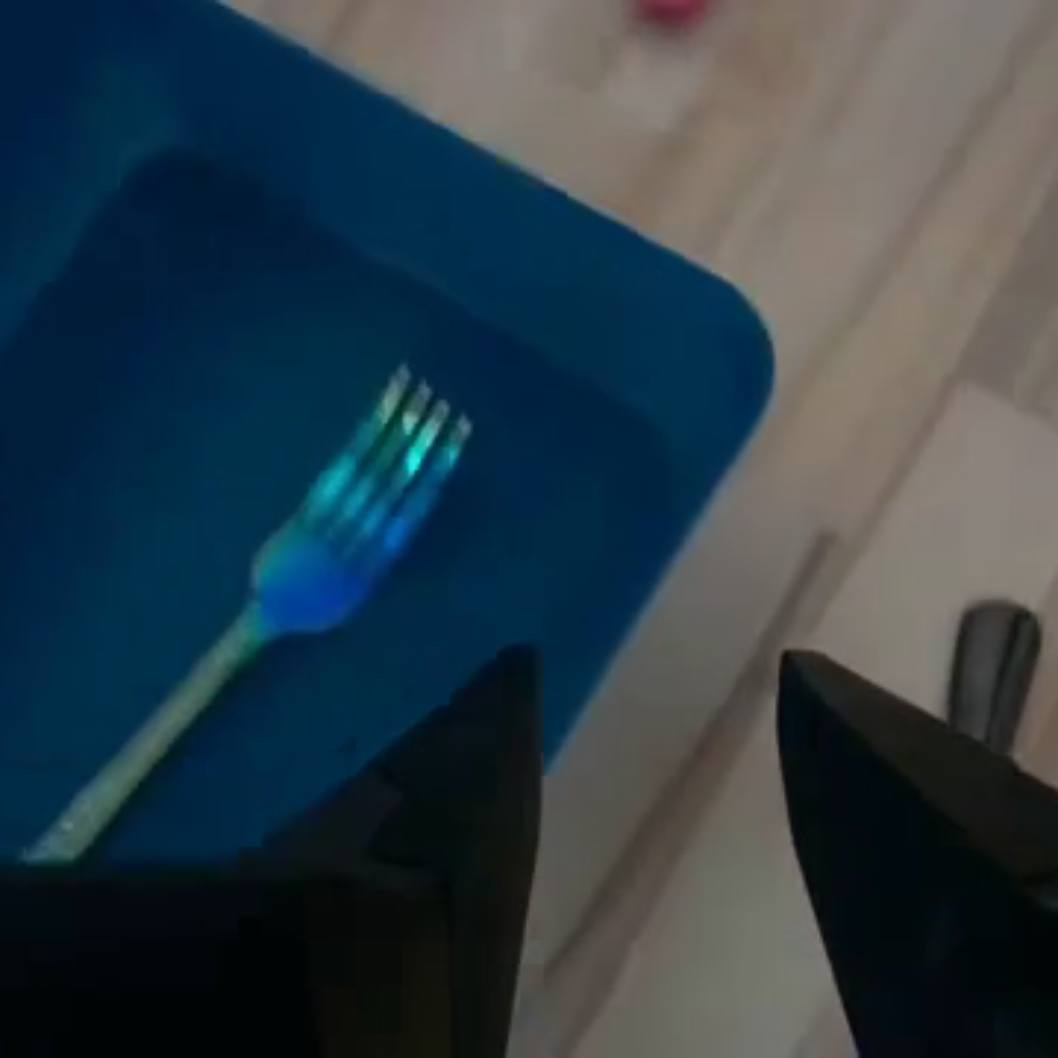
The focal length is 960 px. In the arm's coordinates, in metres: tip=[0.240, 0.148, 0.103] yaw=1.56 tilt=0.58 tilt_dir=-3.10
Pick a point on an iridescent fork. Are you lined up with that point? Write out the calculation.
Iridescent fork: at (333, 548)
Going straight down, the gripper lands at: (661, 731)
Gap right in the image ~ -0.074 m
Gap up in the image ~ 0.040 m
Image right, in the arm's axes = (cos(yaw), sin(yaw)) = (cos(1.56), sin(1.56)) = (0.011, 1.000)
Image up, in the arm's axes = (-sin(yaw), cos(yaw)) = (-1.000, 0.011)
Move = gap right * image right + gap up * image up = -0.074 * (0.011, 1.000) + 0.040 * (-1.000, 0.011) = (-0.041, -0.074) m
New position = tip + move = (0.240, 0.148) + (-0.041, -0.074) = (0.199, 0.074) m
Length of the move = sqrt((-0.041)**2 + (-0.074)**2) = 0.085 m
Lined up (within 0.02 m)? 0.085 >= 0.02, so no
